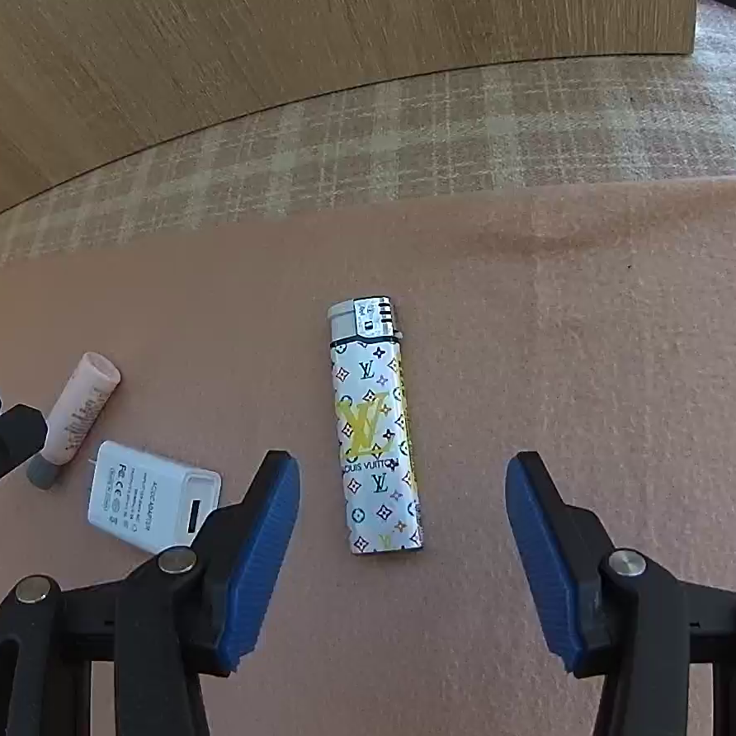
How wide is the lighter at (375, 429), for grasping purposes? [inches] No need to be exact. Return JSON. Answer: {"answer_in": 1}
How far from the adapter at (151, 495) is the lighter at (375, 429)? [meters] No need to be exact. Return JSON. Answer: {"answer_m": 0.08}
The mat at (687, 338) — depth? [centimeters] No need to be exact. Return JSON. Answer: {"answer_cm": 14}
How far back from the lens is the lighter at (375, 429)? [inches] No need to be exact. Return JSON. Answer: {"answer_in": 6}
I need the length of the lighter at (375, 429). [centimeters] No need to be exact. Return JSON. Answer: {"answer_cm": 8}
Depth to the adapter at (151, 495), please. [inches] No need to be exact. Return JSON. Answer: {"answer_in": 6}
